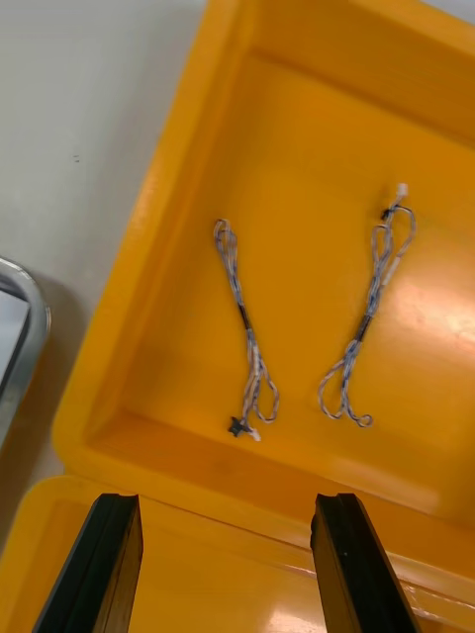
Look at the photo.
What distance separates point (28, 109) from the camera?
26.2 cm

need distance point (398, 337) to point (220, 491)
16.7 cm

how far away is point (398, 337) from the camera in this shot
28.6 cm

